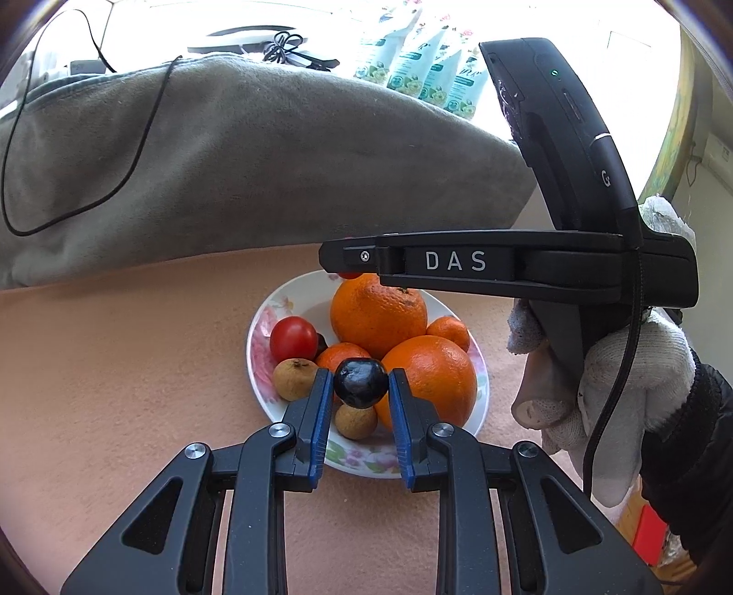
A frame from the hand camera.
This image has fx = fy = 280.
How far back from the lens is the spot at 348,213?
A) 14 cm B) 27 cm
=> B) 27 cm
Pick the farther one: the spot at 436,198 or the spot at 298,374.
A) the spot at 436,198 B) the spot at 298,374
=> A) the spot at 436,198
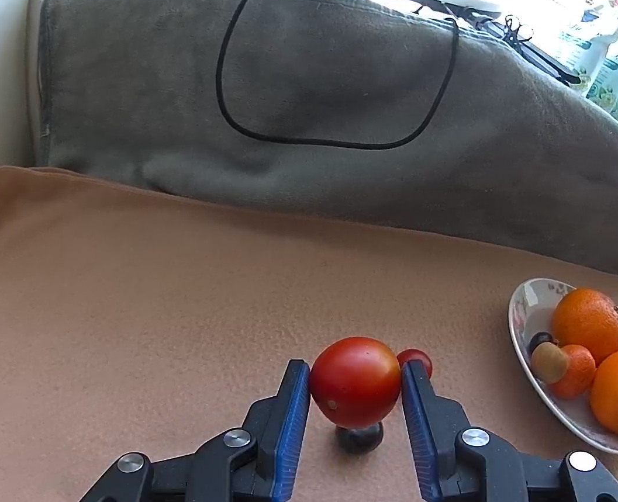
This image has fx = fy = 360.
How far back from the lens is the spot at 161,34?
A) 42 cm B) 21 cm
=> B) 21 cm
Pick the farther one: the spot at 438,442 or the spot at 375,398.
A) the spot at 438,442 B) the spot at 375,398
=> B) the spot at 375,398
